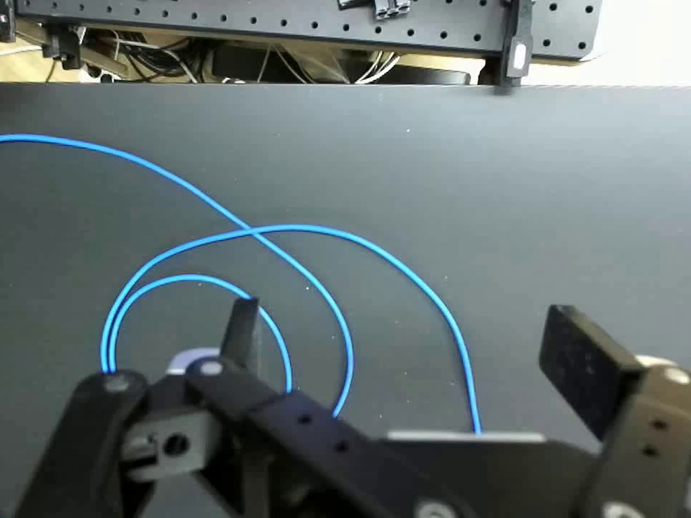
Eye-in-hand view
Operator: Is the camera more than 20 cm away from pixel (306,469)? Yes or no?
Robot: no
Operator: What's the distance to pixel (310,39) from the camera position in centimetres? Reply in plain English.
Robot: Looks like 54.6 cm.
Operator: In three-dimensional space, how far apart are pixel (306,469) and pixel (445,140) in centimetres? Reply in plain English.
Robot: Estimated: 48.3 cm.
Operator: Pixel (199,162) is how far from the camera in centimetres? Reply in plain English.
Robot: The depth is 55.6 cm.
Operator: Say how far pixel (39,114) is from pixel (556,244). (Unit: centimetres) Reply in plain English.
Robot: Approximately 56.5 cm.
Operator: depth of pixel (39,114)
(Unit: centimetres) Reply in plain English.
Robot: About 56.4 cm.
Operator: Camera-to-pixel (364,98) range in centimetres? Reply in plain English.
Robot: It's 53.0 cm away.
